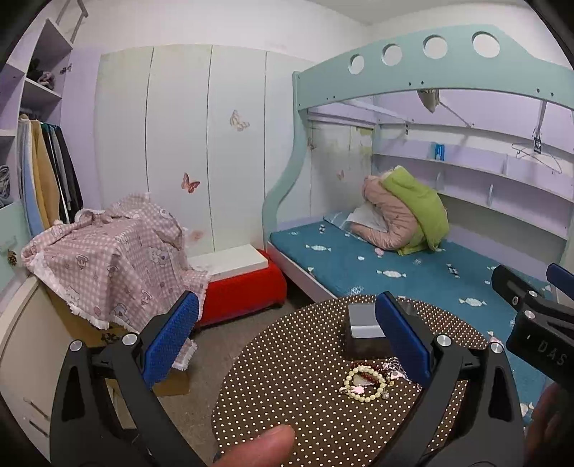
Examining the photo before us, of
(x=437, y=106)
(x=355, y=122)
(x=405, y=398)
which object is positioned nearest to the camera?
(x=405, y=398)

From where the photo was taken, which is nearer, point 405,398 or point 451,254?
point 405,398

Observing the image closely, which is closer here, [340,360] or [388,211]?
[340,360]

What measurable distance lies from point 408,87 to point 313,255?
1055 millimetres

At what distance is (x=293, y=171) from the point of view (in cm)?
157.8

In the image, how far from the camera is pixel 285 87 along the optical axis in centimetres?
134.7

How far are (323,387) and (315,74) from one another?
1.531m

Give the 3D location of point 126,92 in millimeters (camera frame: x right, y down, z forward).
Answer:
(-969, -839, 856)

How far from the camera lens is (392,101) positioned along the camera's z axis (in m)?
1.593

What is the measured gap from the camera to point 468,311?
71.4cm

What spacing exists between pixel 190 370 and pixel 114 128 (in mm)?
1463

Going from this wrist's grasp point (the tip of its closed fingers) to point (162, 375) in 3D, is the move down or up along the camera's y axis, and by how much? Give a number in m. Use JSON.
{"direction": "down", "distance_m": 0.023}

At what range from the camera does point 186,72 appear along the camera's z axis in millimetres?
1001

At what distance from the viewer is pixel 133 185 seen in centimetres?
108.2

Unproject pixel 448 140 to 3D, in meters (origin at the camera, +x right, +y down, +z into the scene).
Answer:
(1.263, -0.712, 1.270)

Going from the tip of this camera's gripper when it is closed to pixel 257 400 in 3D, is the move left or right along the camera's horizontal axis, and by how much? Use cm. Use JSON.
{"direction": "left", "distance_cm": 4.7}

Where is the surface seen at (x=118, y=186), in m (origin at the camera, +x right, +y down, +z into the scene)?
(-1.022, -0.271, 1.026)

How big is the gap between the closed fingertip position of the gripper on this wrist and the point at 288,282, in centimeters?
152.0

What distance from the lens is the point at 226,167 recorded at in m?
1.356

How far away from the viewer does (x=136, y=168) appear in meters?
1.063

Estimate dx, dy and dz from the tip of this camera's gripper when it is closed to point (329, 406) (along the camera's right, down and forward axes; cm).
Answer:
(6.6, 23.7, 12.8)

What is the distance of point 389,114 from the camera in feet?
4.441

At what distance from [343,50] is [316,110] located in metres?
0.777

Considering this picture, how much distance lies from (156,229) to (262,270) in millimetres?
669

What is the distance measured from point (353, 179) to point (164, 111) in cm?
162.3

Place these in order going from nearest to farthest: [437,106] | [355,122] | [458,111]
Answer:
[458,111], [437,106], [355,122]

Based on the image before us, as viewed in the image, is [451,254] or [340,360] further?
[451,254]
